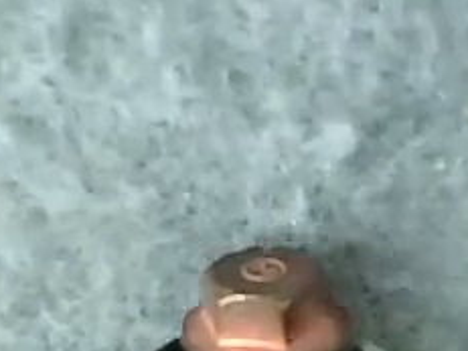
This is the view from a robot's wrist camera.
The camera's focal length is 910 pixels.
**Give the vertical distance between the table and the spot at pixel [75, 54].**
0 mm

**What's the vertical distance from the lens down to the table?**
107 mm

